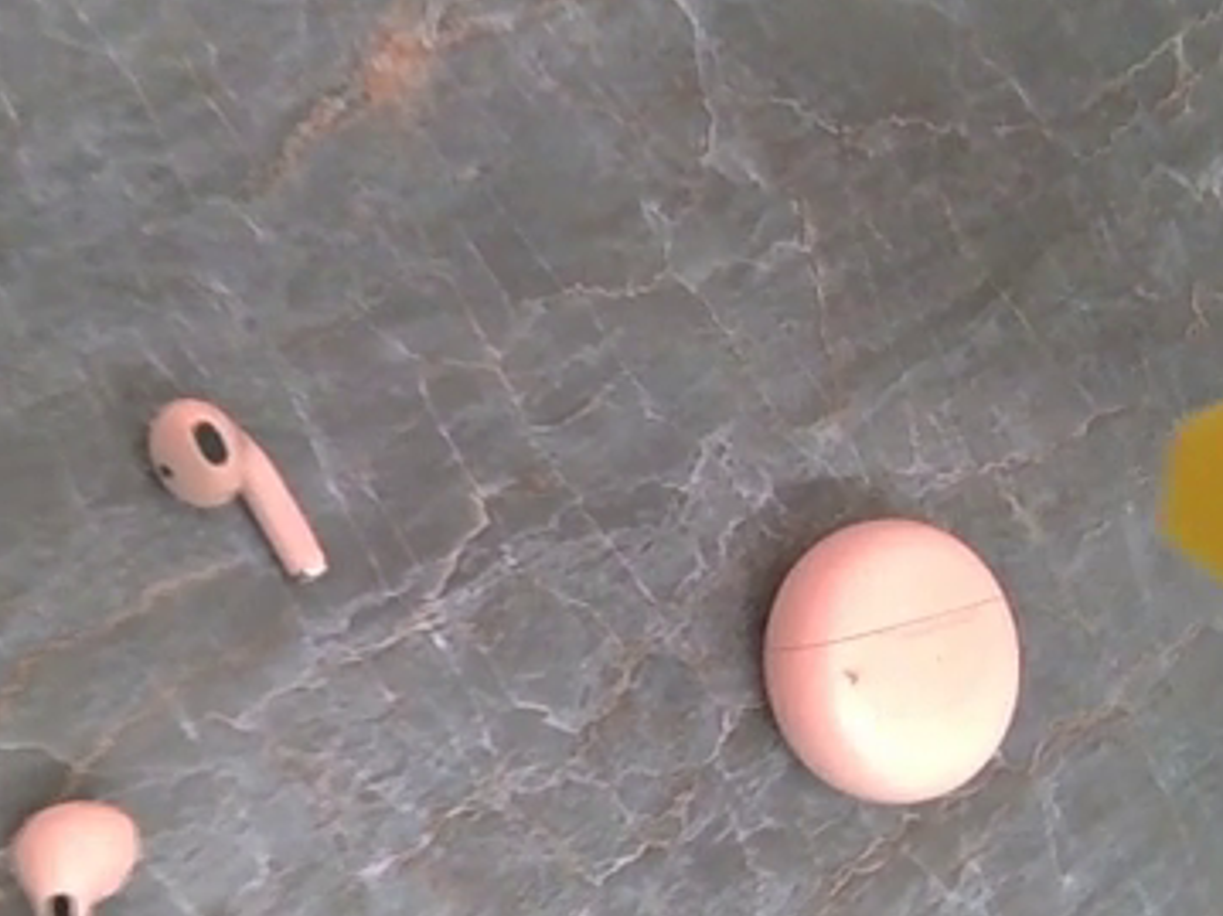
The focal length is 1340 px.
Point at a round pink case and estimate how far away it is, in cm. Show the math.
Pixel: (897, 658)
Opposite edges: (892, 519), (892, 805)
Size in the image = 805 - 519 = 286 px
Actual size ≈ 4.9 cm
Depth = focal length × actual size / size in the image = 1340 × 4.9 / 286 = 23.0 cm
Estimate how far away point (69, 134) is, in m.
0.196
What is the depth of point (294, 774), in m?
0.202
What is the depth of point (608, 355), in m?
0.231
